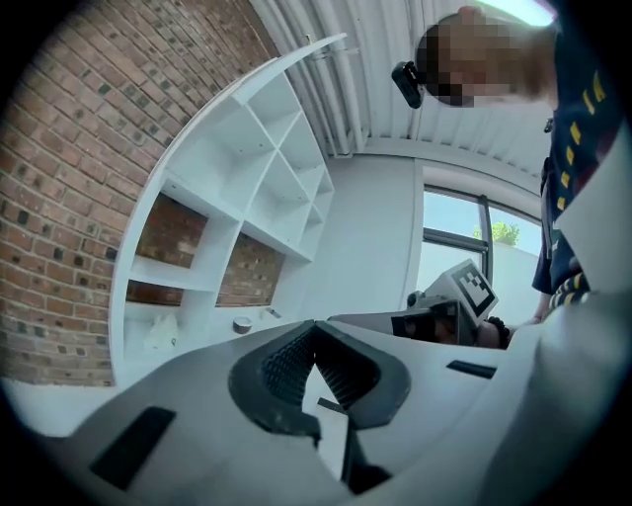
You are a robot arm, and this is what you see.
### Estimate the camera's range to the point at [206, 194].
345 millimetres

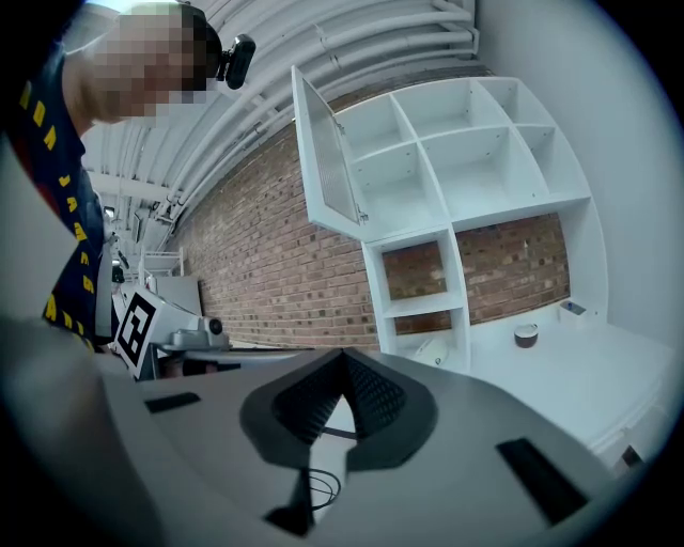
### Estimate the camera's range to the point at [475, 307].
654 millimetres

